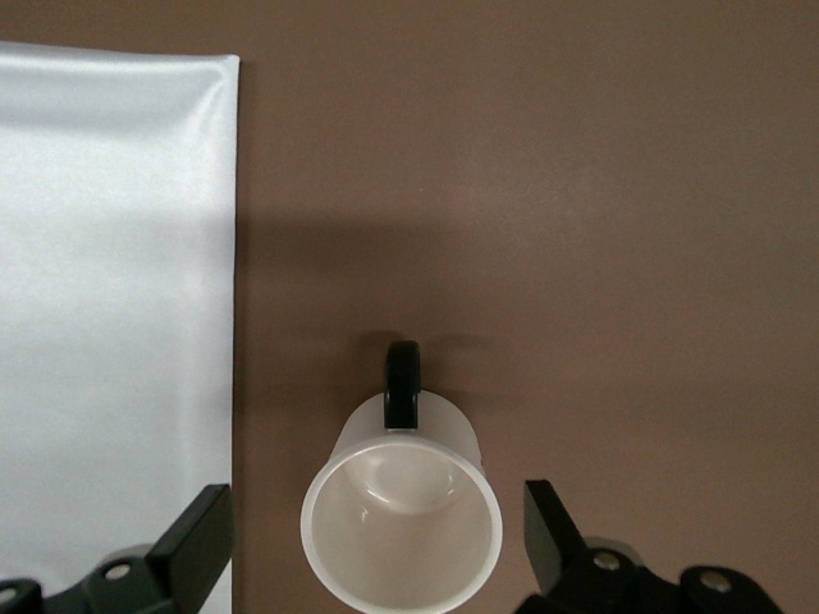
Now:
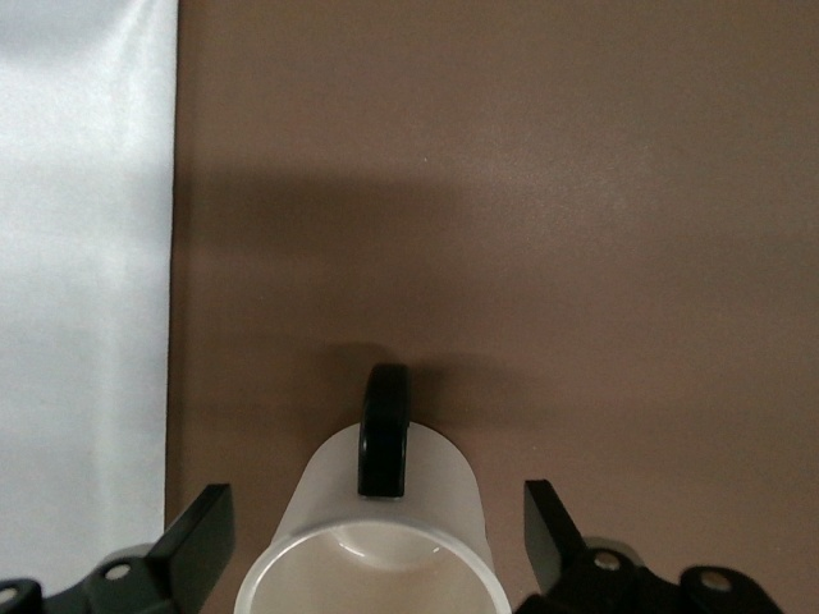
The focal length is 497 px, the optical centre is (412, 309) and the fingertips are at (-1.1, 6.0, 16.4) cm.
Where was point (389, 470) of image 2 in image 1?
[406, 411]
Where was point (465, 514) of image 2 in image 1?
[470, 451]
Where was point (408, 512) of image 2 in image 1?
[422, 437]
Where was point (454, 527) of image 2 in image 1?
[456, 451]
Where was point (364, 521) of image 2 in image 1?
[389, 443]
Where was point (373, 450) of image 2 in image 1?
[393, 400]
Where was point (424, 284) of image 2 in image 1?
[428, 284]
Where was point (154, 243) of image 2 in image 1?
[223, 262]
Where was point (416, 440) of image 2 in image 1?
[429, 402]
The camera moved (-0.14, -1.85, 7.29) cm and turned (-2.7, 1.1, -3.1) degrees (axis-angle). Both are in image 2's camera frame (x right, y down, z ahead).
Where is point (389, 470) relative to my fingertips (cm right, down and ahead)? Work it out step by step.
Same point in image 1: (406, 411)
Lens distortion: small
Without the rotation = (406, 411) rotated by (2.7, -1.1, 3.1) degrees = (392, 386)
Parallax in y = 386 − 470 = -84 px
Pixels from centre = 386 − 309 = 77 px
Depth = (focal length × move down − pixels from centre × move ahead) ÷ parallax = (497 × (-1.85) − 77 × 7.29) ÷ (-84) = (-919.45 − 561.33) ÷ (-84) = -1480.78 ÷ (-84) = 17.6 cm
Right of the camera = (x − centre x) × depth ÷ focal length = (389 − 412) × 17.6 ÷ 497 = -0.8 cm
Down from the camera = (y − centre y) × depth ÷ focal length = (470 − 309) × 17.6 ÷ 497 = 5.7 cm
Offset = (right, down, depth) − fingertips = (-0.8, 5.7, 17.6) − (-1.1, 6.0, 16.4) = (0.3, -0.3, 1.2) cm
Between the fingers? maybe
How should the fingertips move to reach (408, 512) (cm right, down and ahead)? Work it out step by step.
Same point in image 1: (422, 437)
Lens distortion: small
Without the rotation = (422, 437) rotated by (2.7, -1.1, 3.1) degrees = (406, 412)
Parallax in y = 412 − 512 = -100 px
Pixels from centre = 412 − 309 = 103 px
Depth = (focal length × move down − pixels from centre × move ahead) ÷ parallax = (497 × (-1.85) − 103 × 7.29) ÷ (-100) = (-919.45 − 750.87) ÷ (-100) = -1670.32 ÷ (-100) = 16.7 cm
Right of the camera = (x − centre x) × depth ÷ focal length = (408 − 412) × 16.7 ÷ 497 = -0.1 cm
Down from the camera = (y − centre y) × depth ÷ focal length = (512 − 309) × 16.7 ÷ 497 = 6.8 cm
Offset = (right, down, depth) − fingertips = (-0.1, 6.8, 16.7) − (-1.1, 6.0, 16.4) = (1.0, 0.8, 0.3) cm
Between the fingers? yes
